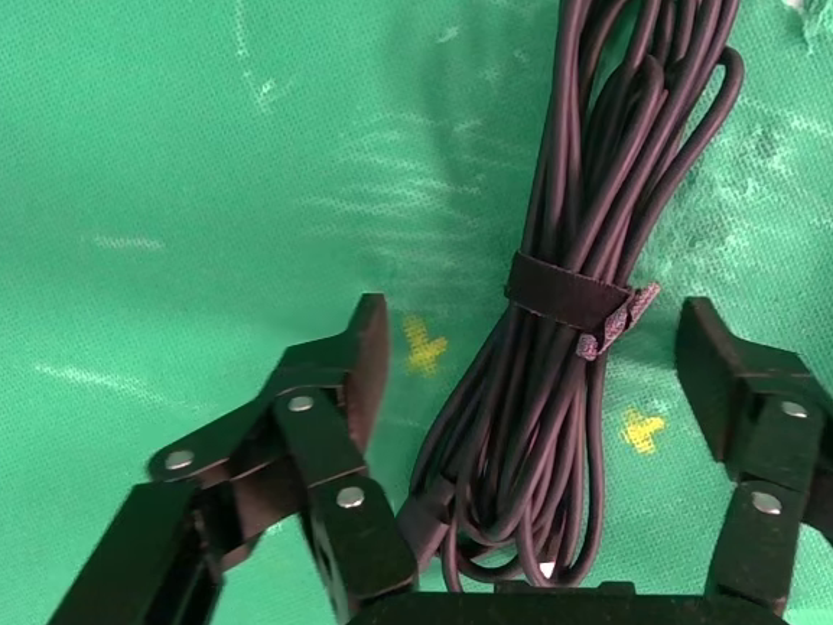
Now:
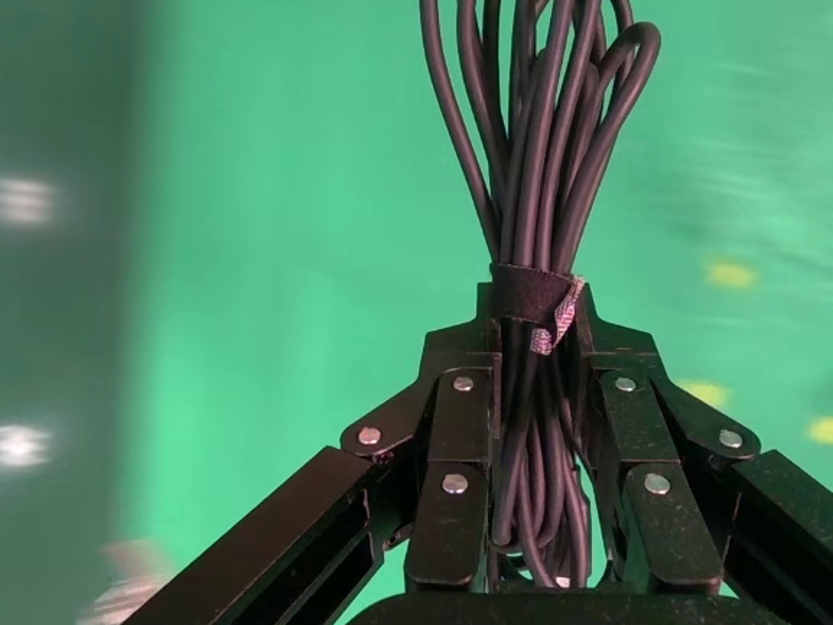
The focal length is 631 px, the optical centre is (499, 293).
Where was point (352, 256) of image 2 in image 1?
out of view
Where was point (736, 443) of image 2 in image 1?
on the gripper
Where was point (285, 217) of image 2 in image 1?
out of view
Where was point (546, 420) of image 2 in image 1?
moved
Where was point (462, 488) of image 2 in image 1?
on the gripper
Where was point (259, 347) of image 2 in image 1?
out of view
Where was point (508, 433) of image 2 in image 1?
moved
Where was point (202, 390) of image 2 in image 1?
out of view
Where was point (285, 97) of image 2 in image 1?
out of view
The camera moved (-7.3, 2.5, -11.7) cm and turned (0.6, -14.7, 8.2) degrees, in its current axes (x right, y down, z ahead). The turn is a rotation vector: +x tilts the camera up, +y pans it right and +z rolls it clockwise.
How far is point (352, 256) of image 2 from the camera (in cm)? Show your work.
Match in image 1: out of view, so can't triangulate
Depth ≈ 33.6 cm
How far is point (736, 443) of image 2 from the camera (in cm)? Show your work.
Match in image 1: it moves with the camera, so can't triangulate
Depth ≈ 10.6 cm
